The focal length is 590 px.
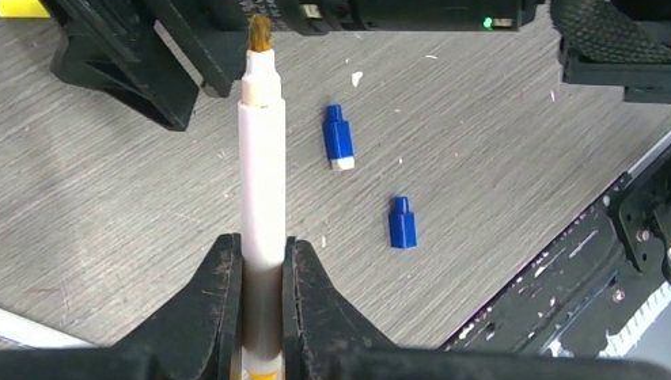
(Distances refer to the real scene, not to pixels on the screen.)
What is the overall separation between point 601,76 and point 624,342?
426 mm

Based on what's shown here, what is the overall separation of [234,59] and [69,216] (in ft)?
0.43

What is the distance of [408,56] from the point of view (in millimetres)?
401

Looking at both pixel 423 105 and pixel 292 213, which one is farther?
pixel 423 105

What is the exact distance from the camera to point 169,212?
1.028 ft

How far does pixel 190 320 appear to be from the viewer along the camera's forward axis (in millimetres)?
87

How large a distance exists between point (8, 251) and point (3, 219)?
1.6cm

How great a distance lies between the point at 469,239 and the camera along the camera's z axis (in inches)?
17.03

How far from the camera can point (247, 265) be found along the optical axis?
11.8 centimetres

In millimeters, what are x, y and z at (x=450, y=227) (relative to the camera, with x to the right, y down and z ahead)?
(78, 26, 422)

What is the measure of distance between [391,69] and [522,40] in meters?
0.13

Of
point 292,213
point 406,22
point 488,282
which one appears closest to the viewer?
point 406,22

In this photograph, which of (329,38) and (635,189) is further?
(635,189)

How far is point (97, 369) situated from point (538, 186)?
1.538 feet

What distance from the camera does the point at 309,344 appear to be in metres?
0.08

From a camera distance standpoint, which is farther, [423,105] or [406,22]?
[423,105]

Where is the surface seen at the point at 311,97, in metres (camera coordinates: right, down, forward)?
(-0.015, -0.057, 0.361)

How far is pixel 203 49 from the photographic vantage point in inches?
7.99

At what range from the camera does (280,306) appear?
95mm

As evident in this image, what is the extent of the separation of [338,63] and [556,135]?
0.672 feet

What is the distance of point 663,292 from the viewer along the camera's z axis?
55.4 centimetres

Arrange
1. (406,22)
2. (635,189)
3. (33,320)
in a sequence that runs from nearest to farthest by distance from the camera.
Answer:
(406,22) → (33,320) → (635,189)

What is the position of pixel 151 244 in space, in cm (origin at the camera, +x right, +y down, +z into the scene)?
(-10.0, 3.0, 30.8)
